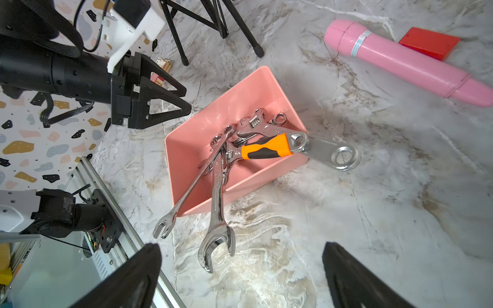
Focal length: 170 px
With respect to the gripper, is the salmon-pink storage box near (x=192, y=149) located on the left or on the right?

Left

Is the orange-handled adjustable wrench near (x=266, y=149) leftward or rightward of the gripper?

Right

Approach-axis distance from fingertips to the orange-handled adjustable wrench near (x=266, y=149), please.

0.151 metres

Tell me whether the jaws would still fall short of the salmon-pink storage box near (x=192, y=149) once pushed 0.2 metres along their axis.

Yes

